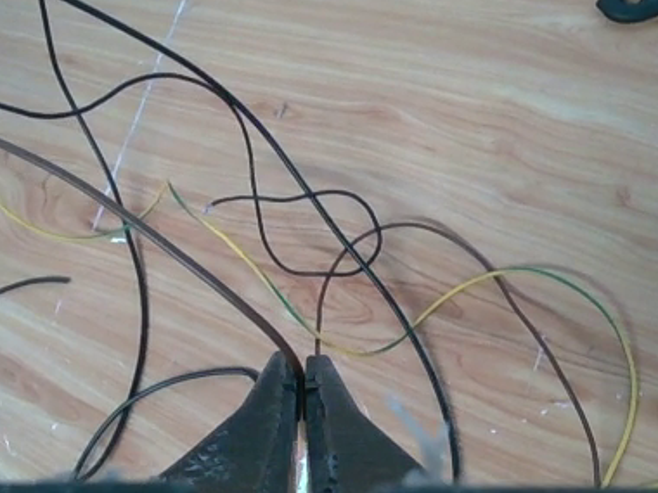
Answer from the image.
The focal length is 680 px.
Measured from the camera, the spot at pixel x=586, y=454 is 23.9 cm away.
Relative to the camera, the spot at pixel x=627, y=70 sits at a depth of 28.6 cm.
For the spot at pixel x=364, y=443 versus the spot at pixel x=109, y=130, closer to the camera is the spot at pixel x=364, y=443.
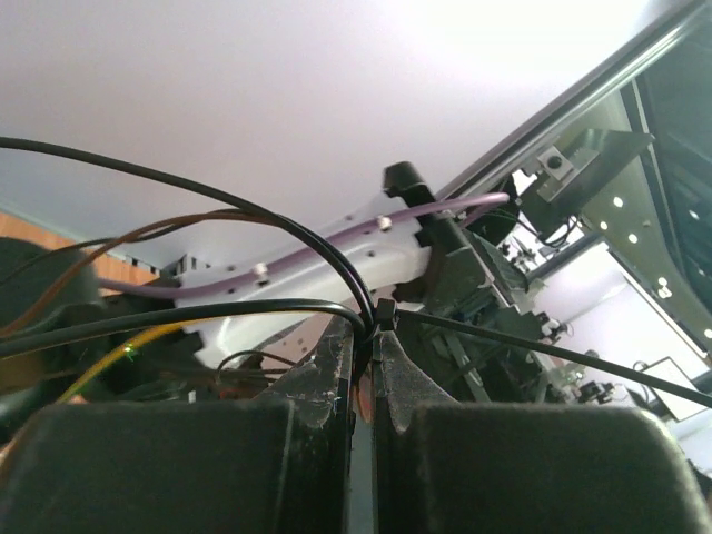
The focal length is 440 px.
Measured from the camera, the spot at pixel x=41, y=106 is 51.5 cm away.
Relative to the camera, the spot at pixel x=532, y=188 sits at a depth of 83.1 cm.
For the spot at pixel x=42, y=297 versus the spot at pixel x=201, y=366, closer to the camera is the spot at pixel x=42, y=297.
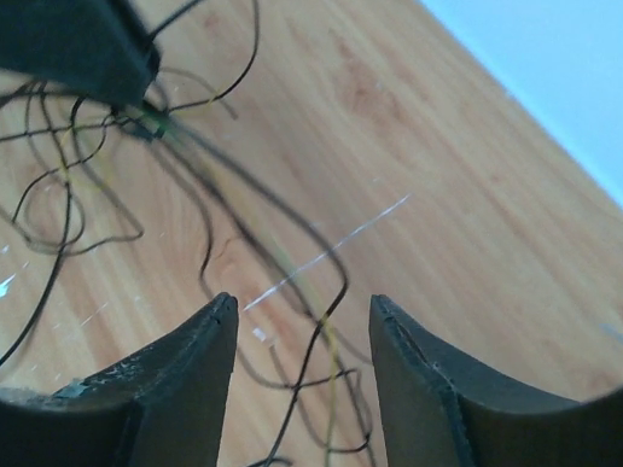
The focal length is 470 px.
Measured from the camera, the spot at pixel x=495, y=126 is 45.4 cm away.
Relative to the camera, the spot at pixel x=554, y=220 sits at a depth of 40.7 cm.
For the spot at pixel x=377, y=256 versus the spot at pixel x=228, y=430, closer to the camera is the spot at pixel x=228, y=430.
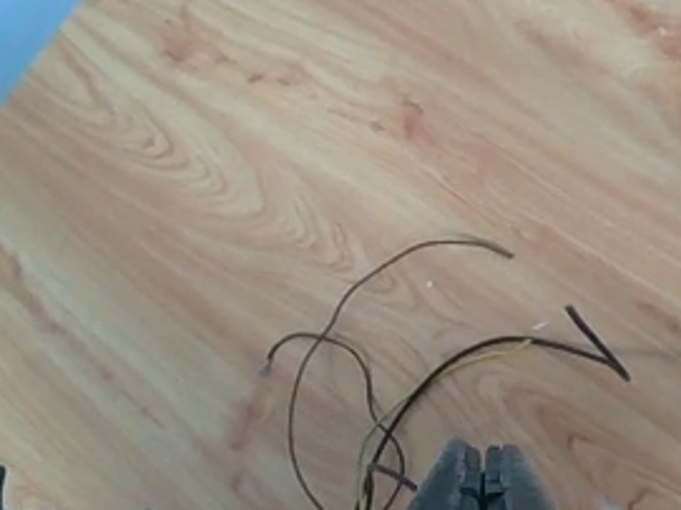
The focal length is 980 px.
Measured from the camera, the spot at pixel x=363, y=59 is 56.8 cm away.
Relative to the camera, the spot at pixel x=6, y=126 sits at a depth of 69.6 cm.
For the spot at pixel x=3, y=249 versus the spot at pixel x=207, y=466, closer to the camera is the spot at pixel x=207, y=466.
